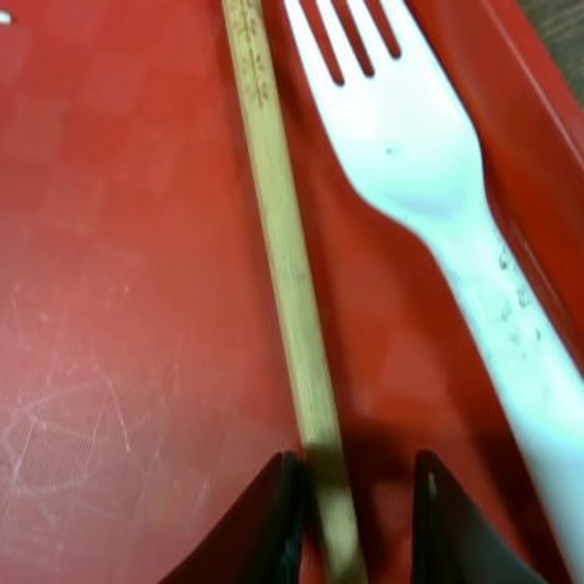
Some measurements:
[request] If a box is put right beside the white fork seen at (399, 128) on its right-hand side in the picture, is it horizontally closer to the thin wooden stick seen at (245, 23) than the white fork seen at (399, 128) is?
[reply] no
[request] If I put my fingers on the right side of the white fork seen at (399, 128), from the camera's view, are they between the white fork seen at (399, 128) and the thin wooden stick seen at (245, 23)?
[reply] no
